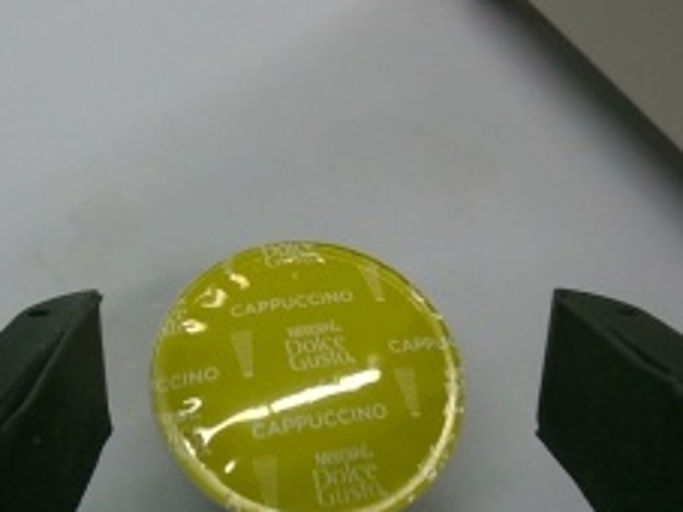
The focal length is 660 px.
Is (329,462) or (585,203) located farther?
(585,203)

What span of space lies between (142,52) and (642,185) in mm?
147

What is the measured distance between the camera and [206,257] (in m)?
0.160

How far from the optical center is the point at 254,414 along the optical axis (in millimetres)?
104

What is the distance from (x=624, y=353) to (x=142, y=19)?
6.99 inches

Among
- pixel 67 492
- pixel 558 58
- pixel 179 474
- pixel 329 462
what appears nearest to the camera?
pixel 67 492

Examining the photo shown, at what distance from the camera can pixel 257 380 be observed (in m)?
0.107

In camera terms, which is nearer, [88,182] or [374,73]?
[88,182]

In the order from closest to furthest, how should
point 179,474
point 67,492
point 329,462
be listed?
point 67,492 < point 329,462 < point 179,474

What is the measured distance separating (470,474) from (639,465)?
0.064m

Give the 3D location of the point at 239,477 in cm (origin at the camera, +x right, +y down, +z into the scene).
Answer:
(-1.6, 3.5, 10.0)

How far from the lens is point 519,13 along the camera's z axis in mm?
217

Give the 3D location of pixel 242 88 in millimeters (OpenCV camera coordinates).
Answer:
(-29, -49, 191)

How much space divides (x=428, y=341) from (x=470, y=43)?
12.7 centimetres

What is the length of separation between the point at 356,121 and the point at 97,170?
0.073 m

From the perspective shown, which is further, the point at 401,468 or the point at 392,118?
the point at 392,118

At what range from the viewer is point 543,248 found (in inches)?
6.71

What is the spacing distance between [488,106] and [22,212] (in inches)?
5.21

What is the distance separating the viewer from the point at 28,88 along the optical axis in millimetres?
185

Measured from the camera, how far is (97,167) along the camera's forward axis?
0.565 feet

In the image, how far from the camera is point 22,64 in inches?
7.49

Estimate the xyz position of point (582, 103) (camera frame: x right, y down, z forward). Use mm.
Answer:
(69, -44, 198)

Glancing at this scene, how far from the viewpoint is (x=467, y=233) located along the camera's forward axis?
6.74 inches
